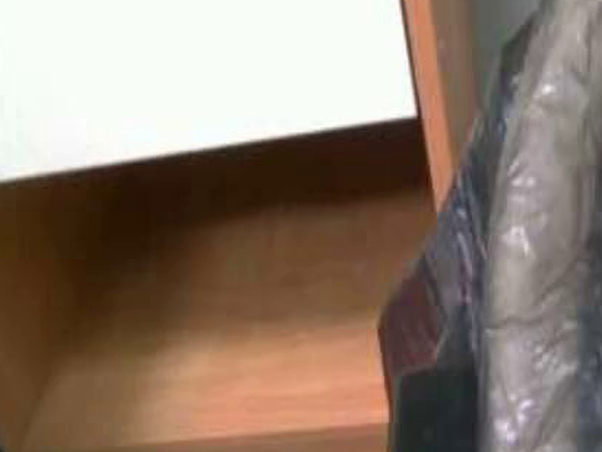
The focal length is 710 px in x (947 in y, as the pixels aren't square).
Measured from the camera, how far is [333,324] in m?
0.652

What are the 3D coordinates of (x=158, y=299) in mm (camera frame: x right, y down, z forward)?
(-133, 55, 726)

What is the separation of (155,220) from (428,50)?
459 mm

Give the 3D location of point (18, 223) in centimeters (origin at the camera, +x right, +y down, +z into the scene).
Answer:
(-24.1, 0.1, 68.2)

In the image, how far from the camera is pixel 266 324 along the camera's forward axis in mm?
673

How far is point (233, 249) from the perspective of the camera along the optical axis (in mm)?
739

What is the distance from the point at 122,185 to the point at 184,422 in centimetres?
27.2

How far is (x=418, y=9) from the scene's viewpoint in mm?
384

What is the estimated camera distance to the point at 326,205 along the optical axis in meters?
0.743

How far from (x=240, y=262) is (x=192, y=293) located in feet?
0.166

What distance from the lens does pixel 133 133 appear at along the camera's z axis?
0.457m

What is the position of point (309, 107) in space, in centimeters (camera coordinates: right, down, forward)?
(0.7, -5.1, 43.3)

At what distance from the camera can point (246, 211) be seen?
2.524ft

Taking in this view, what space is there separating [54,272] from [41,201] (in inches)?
2.00

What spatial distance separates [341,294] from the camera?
2.195 ft

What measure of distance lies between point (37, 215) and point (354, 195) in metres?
0.293

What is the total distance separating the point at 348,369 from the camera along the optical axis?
2.025 feet

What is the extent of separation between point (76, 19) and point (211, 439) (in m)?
0.301
